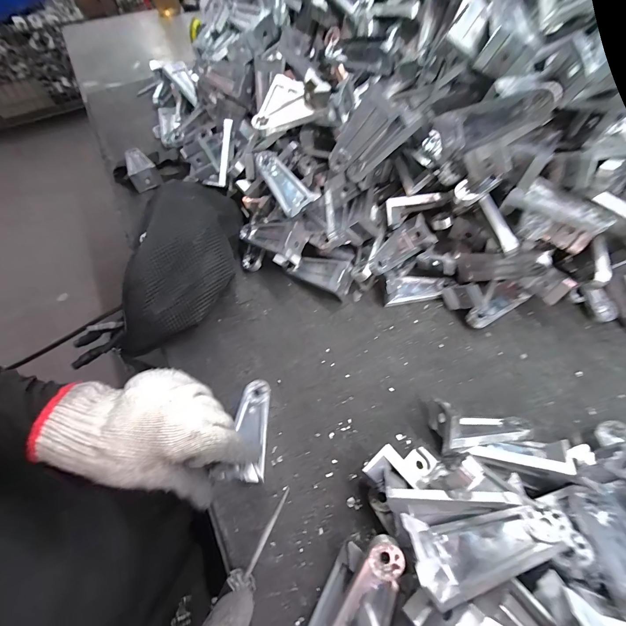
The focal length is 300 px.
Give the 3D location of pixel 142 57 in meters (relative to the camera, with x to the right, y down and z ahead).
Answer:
(-0.449, -0.676, 0.793)

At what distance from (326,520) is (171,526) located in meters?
0.20

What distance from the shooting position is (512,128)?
28.5 cm

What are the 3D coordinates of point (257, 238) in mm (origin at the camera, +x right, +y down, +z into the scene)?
(-74, -99, 399)

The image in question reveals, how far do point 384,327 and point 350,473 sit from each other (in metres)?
0.17

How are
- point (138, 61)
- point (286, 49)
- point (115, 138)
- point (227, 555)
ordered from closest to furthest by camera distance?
point (227, 555)
point (286, 49)
point (115, 138)
point (138, 61)

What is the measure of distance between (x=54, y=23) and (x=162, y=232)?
2.40 m

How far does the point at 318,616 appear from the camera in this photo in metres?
0.23

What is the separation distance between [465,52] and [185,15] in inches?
41.93

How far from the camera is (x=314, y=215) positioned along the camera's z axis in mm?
394

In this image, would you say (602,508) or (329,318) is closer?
(602,508)

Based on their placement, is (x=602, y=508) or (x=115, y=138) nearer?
(x=602, y=508)

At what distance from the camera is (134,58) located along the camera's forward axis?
2.671 feet

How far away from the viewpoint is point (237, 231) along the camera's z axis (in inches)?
15.73

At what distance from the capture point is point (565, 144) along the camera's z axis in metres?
0.33

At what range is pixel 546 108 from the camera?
26.6 cm

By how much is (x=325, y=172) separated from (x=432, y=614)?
1.514 feet

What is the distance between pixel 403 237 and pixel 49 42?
255.6 centimetres

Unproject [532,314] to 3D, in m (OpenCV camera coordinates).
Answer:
(0.274, 0.002, 0.375)

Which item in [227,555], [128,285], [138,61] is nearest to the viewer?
[227,555]

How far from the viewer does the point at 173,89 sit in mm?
610

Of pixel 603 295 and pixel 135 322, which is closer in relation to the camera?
pixel 135 322

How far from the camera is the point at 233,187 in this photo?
1.443 ft
